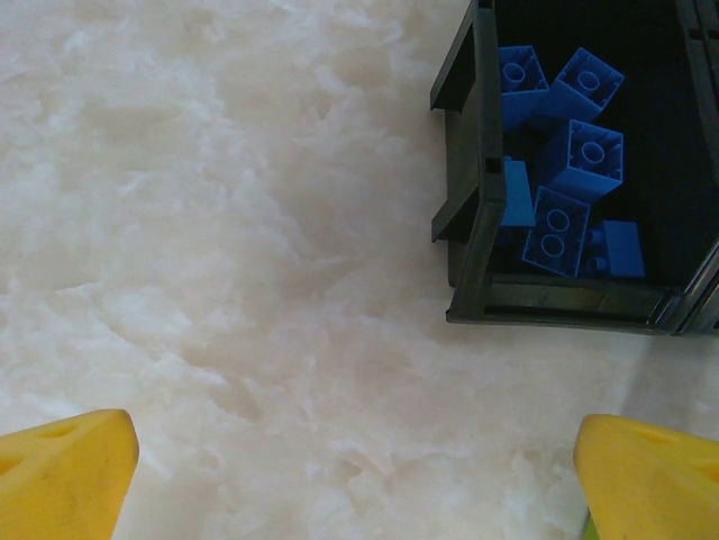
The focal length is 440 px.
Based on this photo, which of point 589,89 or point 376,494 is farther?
point 589,89

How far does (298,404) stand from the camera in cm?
22.1

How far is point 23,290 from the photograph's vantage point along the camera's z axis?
0.222m

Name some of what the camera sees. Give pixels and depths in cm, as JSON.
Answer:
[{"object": "blue legos", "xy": [567, 169], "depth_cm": 23.0}]

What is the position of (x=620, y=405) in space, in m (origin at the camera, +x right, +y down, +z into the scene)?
(0.148, 0.073, 0.241)

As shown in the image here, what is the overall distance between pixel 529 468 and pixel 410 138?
199mm

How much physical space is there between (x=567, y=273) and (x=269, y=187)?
0.172 m

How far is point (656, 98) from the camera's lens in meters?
0.237

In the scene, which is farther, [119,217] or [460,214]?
[119,217]

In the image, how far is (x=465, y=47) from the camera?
23.0cm

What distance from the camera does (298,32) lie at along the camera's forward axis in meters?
0.291

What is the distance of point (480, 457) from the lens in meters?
0.224

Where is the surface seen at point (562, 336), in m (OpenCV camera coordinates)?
(0.119, 0.036, 0.249)

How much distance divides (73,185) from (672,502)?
28.0 centimetres

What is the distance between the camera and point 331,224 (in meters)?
0.252

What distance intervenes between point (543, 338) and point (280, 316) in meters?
0.147

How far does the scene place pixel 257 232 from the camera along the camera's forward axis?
0.246 m

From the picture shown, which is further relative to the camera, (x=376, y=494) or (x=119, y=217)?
(x=119, y=217)
